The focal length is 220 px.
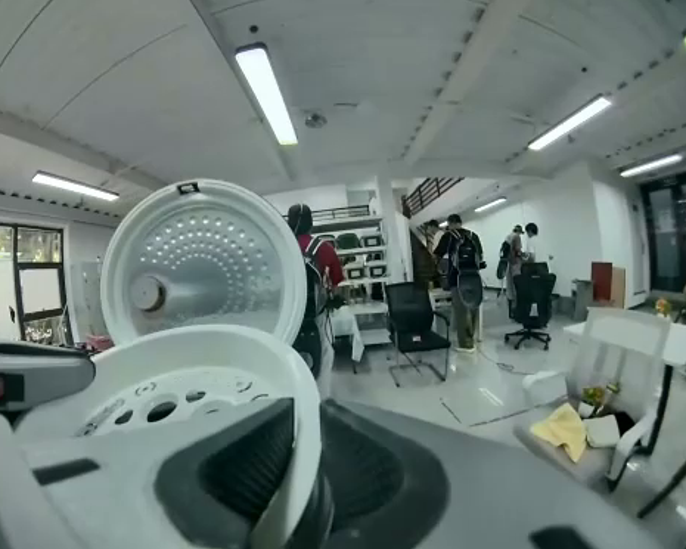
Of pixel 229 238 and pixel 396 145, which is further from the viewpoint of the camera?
pixel 396 145

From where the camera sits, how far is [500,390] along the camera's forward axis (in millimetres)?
1765

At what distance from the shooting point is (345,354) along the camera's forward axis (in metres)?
2.773

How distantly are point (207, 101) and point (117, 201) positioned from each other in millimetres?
2858

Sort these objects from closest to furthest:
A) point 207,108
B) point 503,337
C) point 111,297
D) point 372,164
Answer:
point 111,297 < point 207,108 < point 503,337 < point 372,164

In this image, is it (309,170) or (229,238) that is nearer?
(229,238)

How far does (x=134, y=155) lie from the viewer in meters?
1.842

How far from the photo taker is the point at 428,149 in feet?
10.353

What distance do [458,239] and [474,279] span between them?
55.2cm

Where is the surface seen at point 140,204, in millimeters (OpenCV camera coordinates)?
(-245, -94, 205)

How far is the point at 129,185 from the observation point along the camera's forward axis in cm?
217.5

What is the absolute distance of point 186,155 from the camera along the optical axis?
2.251 metres

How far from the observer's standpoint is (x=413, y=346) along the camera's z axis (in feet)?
6.682

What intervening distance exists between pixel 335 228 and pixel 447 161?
7.542 feet

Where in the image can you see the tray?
(174, 388)

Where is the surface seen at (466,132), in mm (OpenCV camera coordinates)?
(1720, -1930, 2667)

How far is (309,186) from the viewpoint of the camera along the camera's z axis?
350.2cm

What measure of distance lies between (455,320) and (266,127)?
3.262 m
